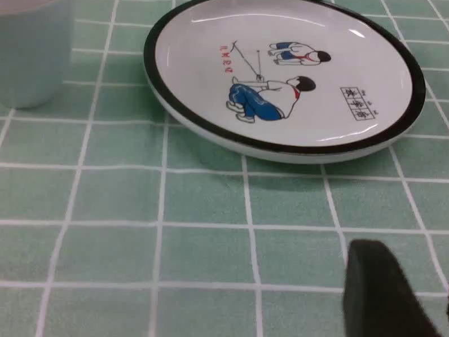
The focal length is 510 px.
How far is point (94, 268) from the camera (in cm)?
24.8
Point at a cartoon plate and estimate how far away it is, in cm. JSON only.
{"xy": [282, 75], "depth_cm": 37.1}
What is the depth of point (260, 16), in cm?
41.6
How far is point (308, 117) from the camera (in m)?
0.34
